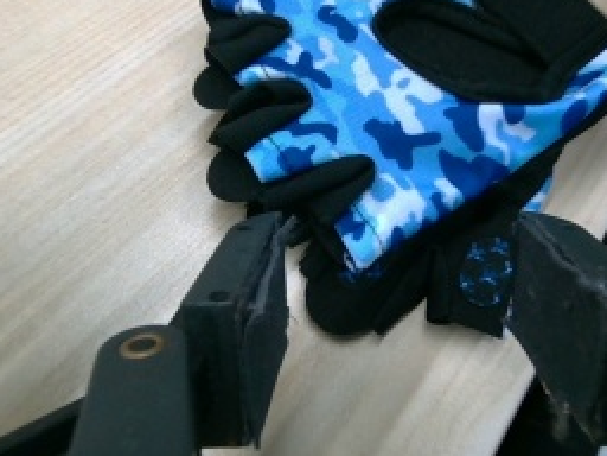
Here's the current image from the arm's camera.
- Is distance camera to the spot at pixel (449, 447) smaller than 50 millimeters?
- no
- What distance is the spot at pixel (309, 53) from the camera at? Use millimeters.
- 137 millimeters or so.
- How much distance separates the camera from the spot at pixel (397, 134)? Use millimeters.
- Its depth is about 122 millimeters.
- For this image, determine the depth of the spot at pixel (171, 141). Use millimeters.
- That's 145 millimeters.
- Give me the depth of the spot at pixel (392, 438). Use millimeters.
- That's 113 millimeters.
